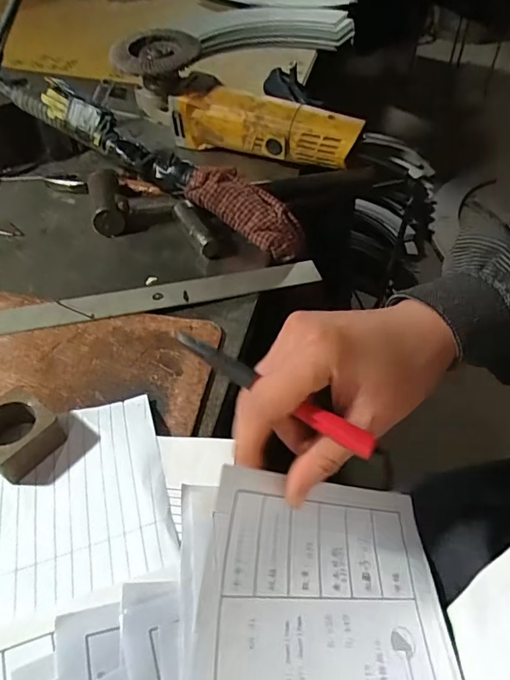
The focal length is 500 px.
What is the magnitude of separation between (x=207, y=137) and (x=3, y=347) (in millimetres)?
331

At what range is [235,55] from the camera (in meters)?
0.94

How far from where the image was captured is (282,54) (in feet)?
3.14

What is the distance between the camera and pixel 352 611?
259 millimetres

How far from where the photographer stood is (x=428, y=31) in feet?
7.32

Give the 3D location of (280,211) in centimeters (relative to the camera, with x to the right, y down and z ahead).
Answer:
(2.3, -11.6, 44.9)

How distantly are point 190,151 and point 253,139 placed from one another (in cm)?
9.1

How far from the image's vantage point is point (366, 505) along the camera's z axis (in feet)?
0.97

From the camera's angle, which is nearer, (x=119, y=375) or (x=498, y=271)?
(x=498, y=271)

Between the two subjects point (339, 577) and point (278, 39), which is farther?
point (278, 39)

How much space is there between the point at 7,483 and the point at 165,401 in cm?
10.6

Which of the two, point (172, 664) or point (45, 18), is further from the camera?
point (45, 18)

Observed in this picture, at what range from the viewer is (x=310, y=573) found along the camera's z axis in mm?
258

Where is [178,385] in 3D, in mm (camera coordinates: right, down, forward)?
(-54, 32, 349)

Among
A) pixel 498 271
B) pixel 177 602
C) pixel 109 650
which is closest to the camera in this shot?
pixel 109 650

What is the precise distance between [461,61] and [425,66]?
6.20 inches

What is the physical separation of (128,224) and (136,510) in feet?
0.95

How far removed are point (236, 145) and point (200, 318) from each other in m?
0.26

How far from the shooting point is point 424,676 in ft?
0.83

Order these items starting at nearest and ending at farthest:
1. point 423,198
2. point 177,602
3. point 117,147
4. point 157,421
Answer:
point 177,602
point 157,421
point 117,147
point 423,198

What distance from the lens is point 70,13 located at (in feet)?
3.31

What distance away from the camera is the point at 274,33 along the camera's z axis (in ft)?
3.22

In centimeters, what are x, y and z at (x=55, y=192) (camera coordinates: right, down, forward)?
(-21.2, -15.7, 52.9)
